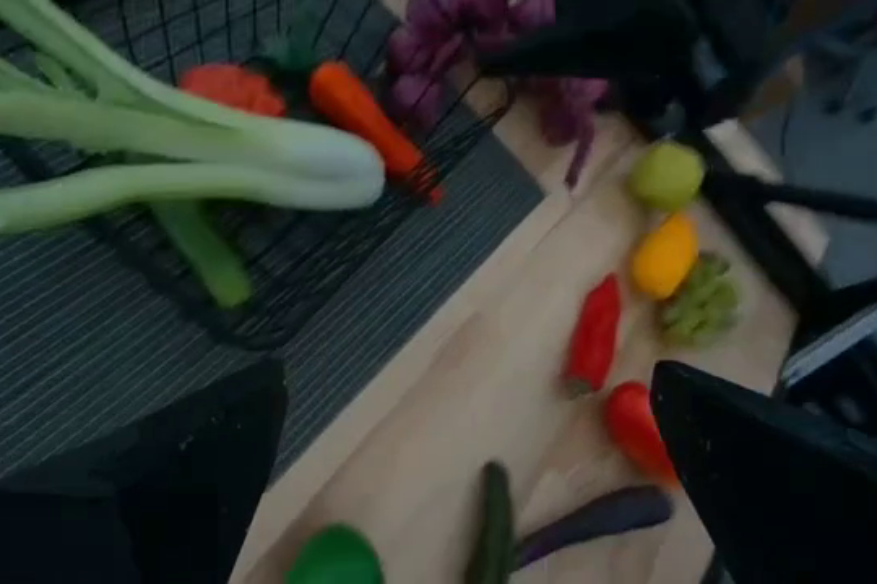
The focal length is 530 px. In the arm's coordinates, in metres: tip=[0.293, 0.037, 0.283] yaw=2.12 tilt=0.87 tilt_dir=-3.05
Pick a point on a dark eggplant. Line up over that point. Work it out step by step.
Dark eggplant: at (632, 508)
Spot straight below the gripper: (243, 482)
Offset right in the image ≈ 0.314 m
Offset up in the image ≈ -0.014 m
Image right, in the arm's axes = (cos(yaw), sin(yaw)) = (cos(2.12), sin(2.12)) = (-0.522, 0.853)
Image up, in the arm's axes = (-sin(yaw), cos(yaw)) = (-0.853, -0.522)
Move = offset right × image right + offset up × image up = 0.314 × (-0.522, 0.853) + (-0.014) × (-0.853, -0.522) = (-0.152, 0.275) m
Target = tip + move = (0.293, 0.037) + (-0.152, 0.275) = (0.141, 0.312) m
Length of the move = √((-0.152)² + 0.275²) = 0.314 m
Lined up to begin with (within 0.02 m)? 0.314 ≥ 0.02, so no
